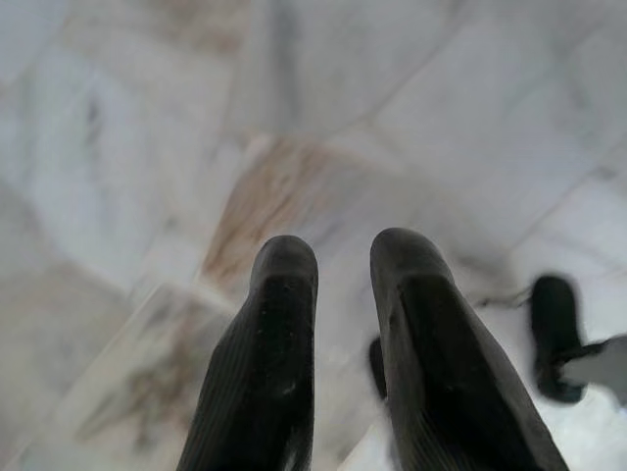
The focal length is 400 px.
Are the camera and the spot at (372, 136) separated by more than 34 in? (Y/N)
N
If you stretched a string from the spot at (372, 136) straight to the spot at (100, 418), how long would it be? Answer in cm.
About 68.5 cm, straight-line.
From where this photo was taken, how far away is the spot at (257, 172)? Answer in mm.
It's about 682 mm away.
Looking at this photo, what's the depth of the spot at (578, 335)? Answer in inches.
Maybe 23.1 in.
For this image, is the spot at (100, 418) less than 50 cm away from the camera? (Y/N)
N
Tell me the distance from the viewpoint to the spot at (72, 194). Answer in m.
The depth is 0.786 m.
